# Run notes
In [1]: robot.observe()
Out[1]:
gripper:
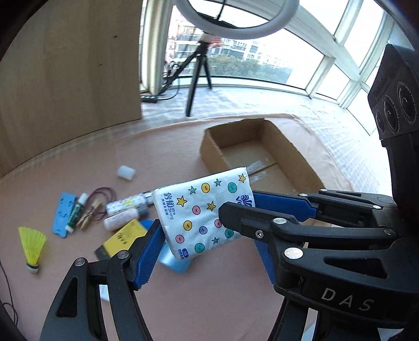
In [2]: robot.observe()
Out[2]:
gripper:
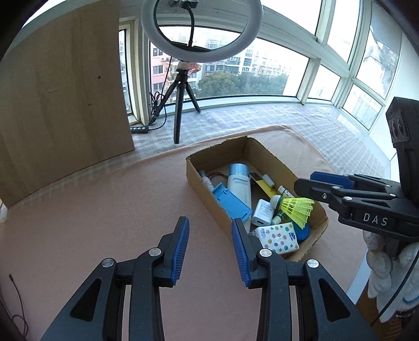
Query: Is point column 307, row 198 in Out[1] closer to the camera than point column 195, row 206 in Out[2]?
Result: Yes.
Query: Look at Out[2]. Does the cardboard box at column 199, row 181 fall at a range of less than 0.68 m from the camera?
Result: Yes.
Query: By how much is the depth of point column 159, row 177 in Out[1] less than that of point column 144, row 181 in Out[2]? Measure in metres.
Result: 0.053 m.
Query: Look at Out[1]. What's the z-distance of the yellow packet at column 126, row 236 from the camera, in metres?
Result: Approx. 0.196 m.
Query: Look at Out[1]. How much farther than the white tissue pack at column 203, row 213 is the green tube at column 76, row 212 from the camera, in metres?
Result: Approx. 0.087 m.
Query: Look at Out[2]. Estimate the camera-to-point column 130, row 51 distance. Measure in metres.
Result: Approx. 0.277 m.
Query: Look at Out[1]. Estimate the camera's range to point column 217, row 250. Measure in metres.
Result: Approx. 0.229 m.
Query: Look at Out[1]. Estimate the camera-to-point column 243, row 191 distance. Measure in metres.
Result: Approx. 0.113 m.
